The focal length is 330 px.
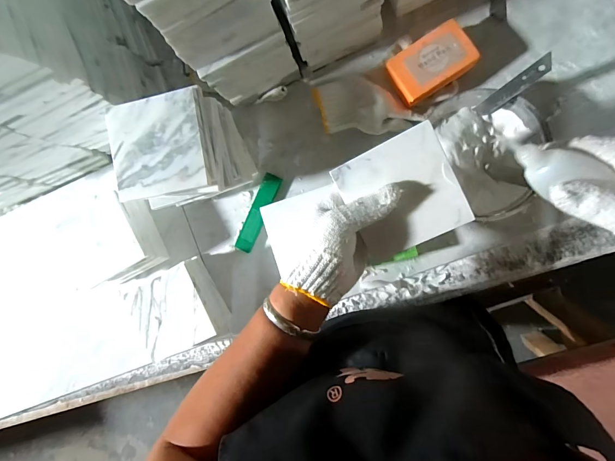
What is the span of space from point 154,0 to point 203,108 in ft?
0.348

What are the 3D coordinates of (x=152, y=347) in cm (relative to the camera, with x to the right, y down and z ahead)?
(-20.5, 15.5, 44.3)

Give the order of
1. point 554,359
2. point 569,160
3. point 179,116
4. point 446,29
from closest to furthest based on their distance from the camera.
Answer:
point 569,160, point 179,116, point 446,29, point 554,359

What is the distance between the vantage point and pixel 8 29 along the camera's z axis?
27.1 cm

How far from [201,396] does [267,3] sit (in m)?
0.367

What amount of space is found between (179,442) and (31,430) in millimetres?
1596

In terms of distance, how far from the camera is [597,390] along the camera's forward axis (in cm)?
56.0

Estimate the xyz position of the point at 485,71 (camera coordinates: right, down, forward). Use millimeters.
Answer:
(224, -200, 421)

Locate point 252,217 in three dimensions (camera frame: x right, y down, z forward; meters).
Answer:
(-0.077, -0.018, 0.467)

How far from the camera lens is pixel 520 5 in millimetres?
408

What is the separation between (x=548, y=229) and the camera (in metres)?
0.420

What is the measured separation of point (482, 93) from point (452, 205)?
0.175 metres

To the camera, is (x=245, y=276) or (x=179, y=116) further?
(x=245, y=276)

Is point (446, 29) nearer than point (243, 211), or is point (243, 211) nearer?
point (446, 29)

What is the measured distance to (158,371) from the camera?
0.521 m

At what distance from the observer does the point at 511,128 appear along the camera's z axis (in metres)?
0.401

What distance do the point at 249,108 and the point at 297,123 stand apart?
0.232 ft

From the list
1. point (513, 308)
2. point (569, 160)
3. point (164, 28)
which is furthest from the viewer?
point (513, 308)

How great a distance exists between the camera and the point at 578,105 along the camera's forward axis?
0.404 metres

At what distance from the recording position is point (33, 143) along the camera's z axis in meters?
0.391

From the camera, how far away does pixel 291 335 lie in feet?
1.028

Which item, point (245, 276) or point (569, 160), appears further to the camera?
point (245, 276)

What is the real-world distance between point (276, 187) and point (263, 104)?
0.384ft
